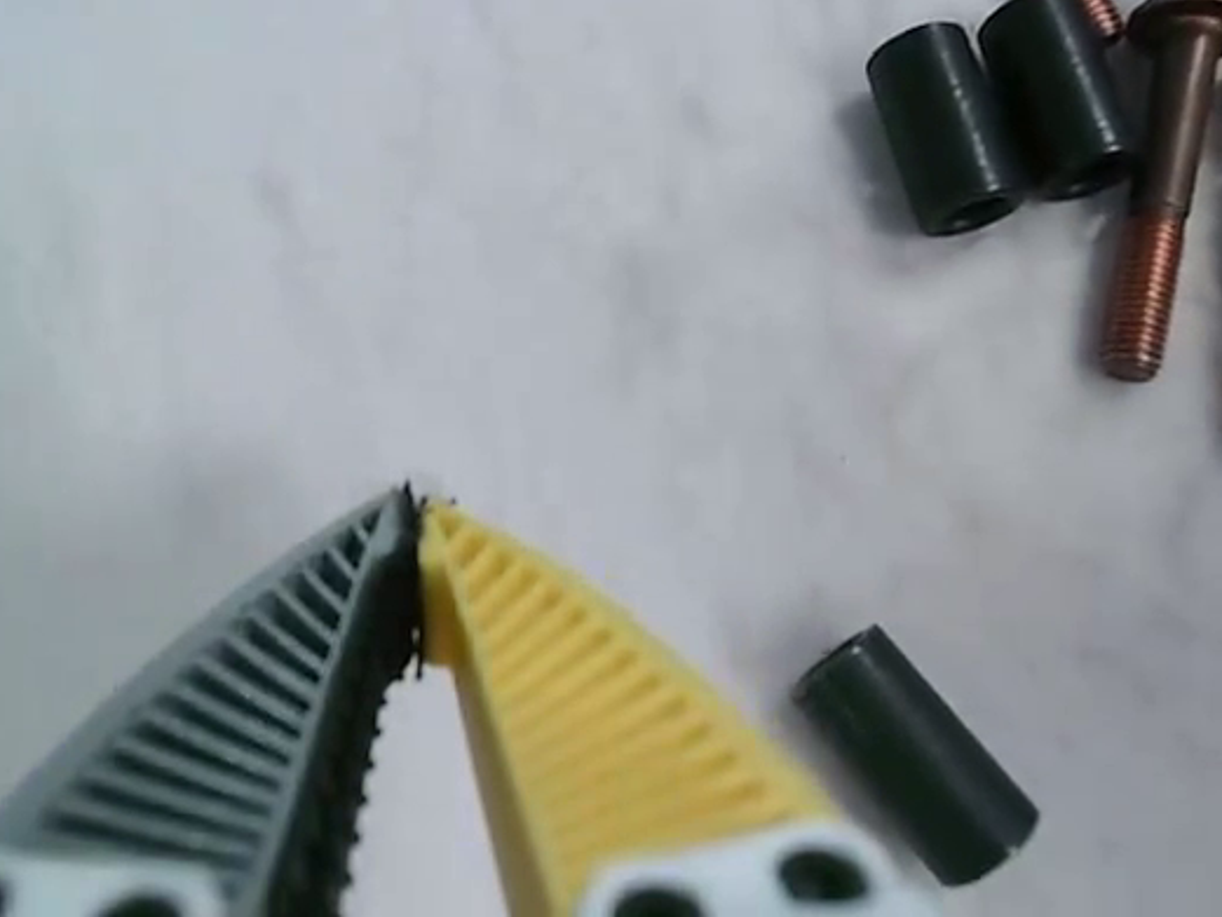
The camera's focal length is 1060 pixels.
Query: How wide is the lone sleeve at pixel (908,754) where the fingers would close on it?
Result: 1.7 cm
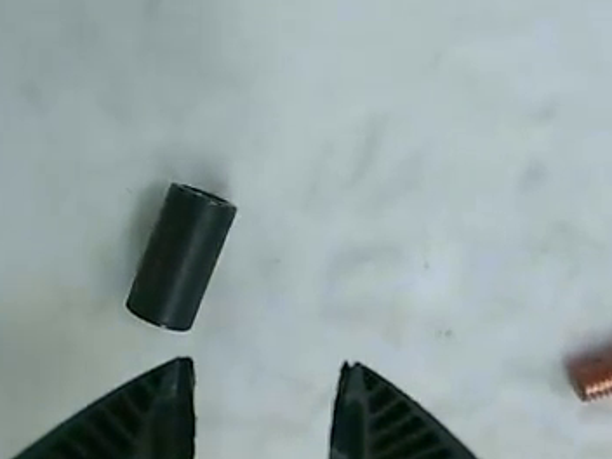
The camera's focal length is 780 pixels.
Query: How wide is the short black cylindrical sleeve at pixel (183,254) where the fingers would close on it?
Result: 1.8 cm
